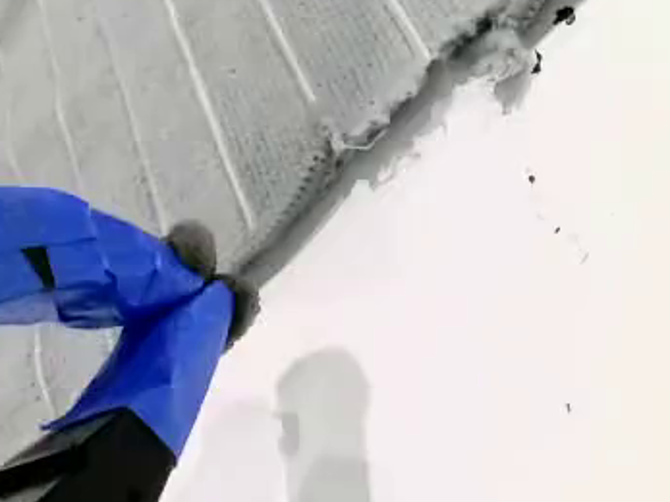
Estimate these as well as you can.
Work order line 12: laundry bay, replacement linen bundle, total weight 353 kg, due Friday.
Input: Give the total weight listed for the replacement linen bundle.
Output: The listed total weight is 353 kg.
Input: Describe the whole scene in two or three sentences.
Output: A gripper with blue-covered fingers and dark tips is at the edge of a grey, striped piece of fabric. The fabric has a worn, ragged edge and lies on a bright white surface. A soft grey shadow and a few small dark specks are visible on the white surface.
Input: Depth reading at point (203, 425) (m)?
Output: about 0.176 metres
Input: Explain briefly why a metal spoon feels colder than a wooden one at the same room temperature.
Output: Metal conducts heat away from your hand faster than wood does, so it feels colder.
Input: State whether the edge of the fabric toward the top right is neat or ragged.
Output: The edge of the fabric there is ragged.
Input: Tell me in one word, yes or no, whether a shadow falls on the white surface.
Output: Yes
